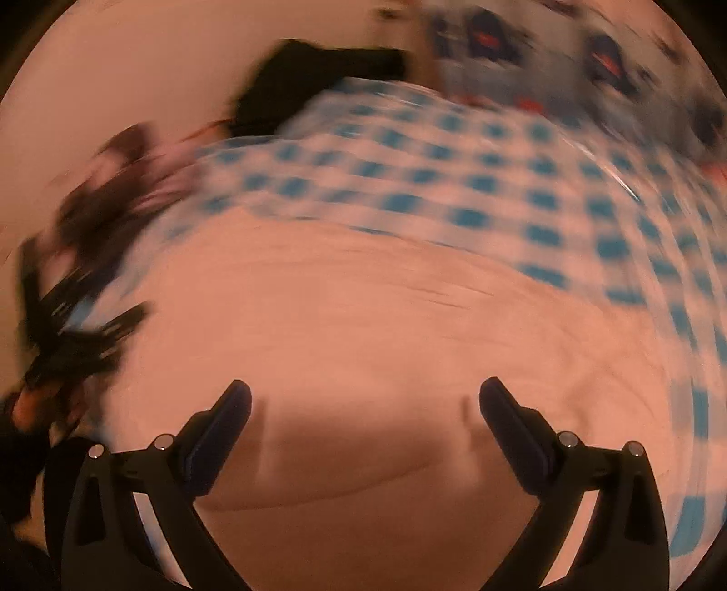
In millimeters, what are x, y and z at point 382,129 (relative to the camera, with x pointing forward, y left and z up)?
(546, -34, 396)

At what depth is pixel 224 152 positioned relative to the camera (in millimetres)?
483

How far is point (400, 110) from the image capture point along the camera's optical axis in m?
0.569

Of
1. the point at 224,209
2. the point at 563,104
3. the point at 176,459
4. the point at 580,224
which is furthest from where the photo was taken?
the point at 563,104

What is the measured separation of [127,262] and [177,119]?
1.557 feet

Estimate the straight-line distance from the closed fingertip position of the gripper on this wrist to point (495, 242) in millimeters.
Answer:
276

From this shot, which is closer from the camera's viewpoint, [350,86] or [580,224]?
[580,224]

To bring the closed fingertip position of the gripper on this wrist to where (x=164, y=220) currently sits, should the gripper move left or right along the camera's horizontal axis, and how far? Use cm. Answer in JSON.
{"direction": "left", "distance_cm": 36.0}

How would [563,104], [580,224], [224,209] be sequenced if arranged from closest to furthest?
1. [580,224]
2. [224,209]
3. [563,104]

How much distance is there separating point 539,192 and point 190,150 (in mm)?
623

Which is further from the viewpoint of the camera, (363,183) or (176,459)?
(363,183)

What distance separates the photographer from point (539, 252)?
298 millimetres

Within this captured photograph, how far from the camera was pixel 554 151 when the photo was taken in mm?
412

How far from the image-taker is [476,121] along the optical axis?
0.522 m

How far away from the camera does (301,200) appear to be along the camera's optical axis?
1.516 ft

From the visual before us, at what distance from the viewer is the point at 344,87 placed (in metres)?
0.587

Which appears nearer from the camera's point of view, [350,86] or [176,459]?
[176,459]

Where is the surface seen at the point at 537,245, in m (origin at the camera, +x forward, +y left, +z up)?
(0.309, -0.218, 0.078)

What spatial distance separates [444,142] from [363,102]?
0.251 m

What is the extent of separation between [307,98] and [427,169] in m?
0.439

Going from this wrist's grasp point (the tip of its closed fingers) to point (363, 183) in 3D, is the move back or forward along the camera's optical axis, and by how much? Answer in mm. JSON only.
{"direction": "forward", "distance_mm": 350}

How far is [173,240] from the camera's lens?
370 millimetres

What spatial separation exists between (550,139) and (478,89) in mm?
400

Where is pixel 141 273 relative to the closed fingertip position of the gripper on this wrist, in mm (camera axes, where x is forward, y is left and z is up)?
(210, 357, 88)

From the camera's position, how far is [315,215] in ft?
1.375

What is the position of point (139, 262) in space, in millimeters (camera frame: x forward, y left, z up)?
(354, 379, 72)

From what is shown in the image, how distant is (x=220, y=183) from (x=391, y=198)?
1.097 ft
